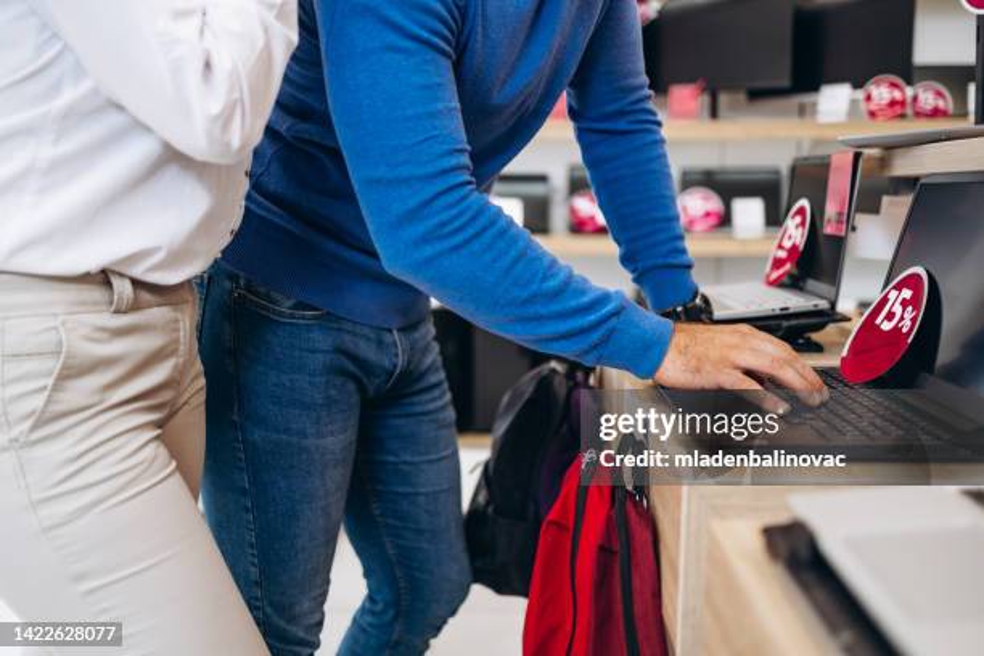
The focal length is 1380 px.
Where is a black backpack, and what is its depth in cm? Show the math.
Pixel: (523, 475)
Edge pixels: (489, 587), (558, 362)
Span in pixels = sqrt((558 - 489)**2 + (587 - 362)**2) = 235 px
Real span ~ 43.9 cm
Distance from the camera = focal length * real span / span in pixels = 1380 * 43.9 / 235 = 257.8 cm
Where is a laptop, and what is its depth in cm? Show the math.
Pixel: (809, 266)
Edge pixels: (758, 317), (859, 153)
Span in pixels = sqrt((859 - 758)**2 + (317 - 153)**2) = 193 px
Real span ~ 31.7 cm
Distance from the camera = focal length * real span / span in pixels = 1380 * 31.7 / 193 = 226.7 cm
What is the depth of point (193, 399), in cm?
181.2
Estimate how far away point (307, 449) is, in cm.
197.5
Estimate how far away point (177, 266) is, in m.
1.701
